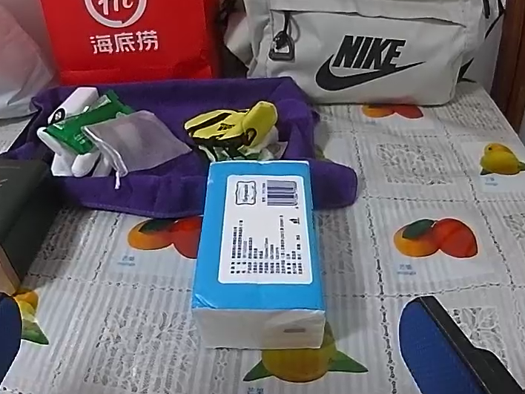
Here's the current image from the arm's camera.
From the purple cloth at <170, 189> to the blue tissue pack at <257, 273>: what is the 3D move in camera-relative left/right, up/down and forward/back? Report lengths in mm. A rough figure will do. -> 70mm right, 52mm down and 122mm back
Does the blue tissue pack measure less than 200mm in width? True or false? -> true
